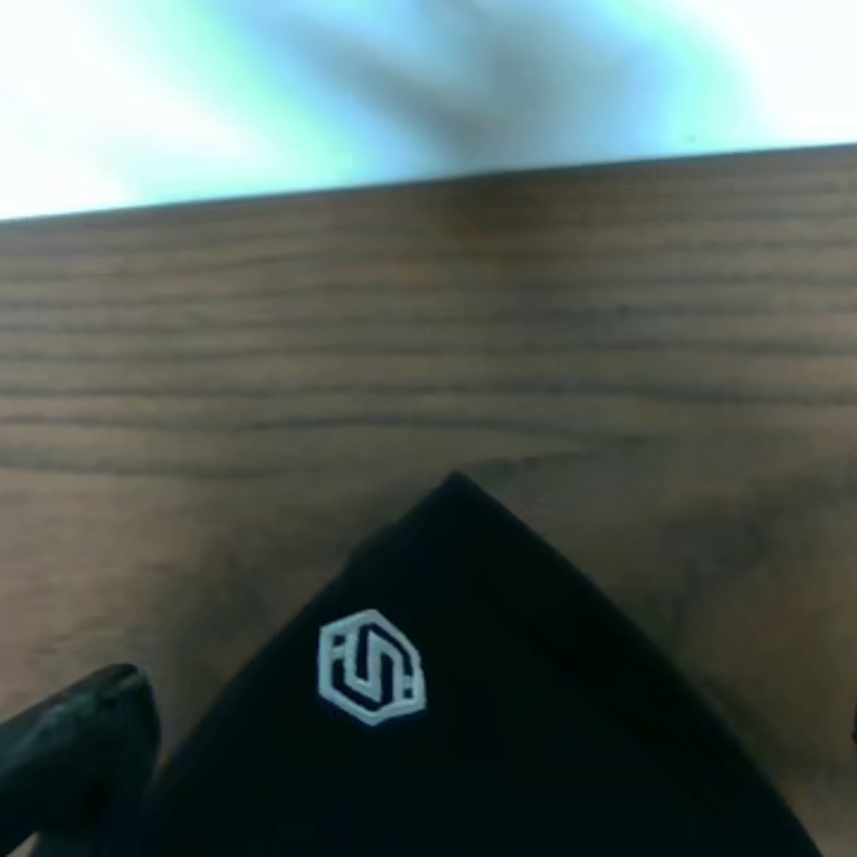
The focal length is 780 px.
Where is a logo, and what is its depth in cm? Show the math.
Pixel: (370, 658)
Endpoints: (350, 617), (384, 719)
Apparent span = sqrt((384 - 350)^2 + (719 - 617)^2) = 108 px
Actual span: about 1.6 cm
Depth = focal length * actual span / apparent span = 780 * 1.6 / 108 = 11.6 cm
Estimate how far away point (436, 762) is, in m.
0.11
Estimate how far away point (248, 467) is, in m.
0.15
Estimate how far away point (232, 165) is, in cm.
16.3
